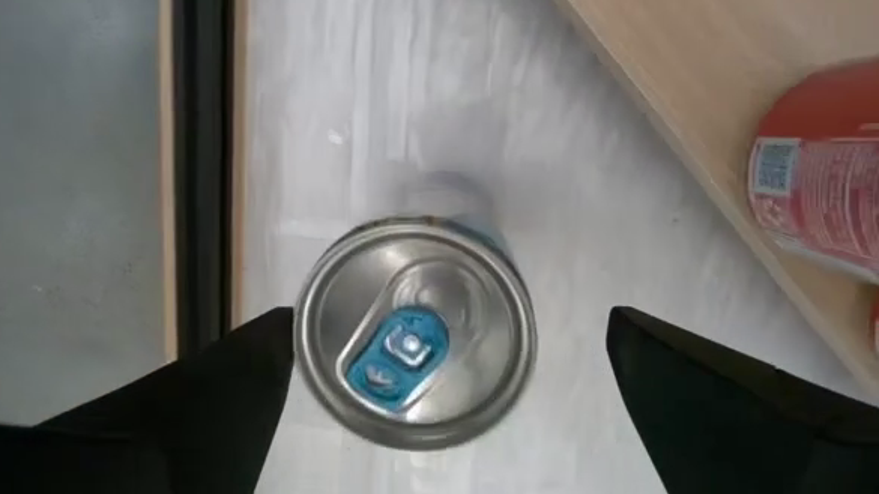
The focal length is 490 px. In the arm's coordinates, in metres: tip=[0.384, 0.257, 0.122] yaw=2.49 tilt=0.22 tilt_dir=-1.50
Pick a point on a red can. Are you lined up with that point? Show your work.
Red can: at (813, 161)
Spot straight below the gripper: (447, 326)
Gap right in the picture ≈ 0.097 m
Gap up in the picture ≈ 0.036 m
Picture right, in the arm's axes = (cos(yaw), sin(yaw)) = (cos(2.49), sin(2.49)) = (-0.795, 0.606)
Picture up, in the arm's axes = (-sin(yaw), cos(yaw)) = (-0.606, -0.795)
Move = gap right × picture right + gap up × picture up = 0.097 × (-0.795, 0.606) + 0.036 × (-0.606, -0.795) = (-0.099, 0.030) m
New position = tip + move = (0.384, 0.257) + (-0.099, 0.030) = (0.285, 0.287) m
Length of the move = √((-0.099)² + 0.030²) = 0.103 m
Lined up (within 0.02 m)? 0.103 ≥ 0.02, so no
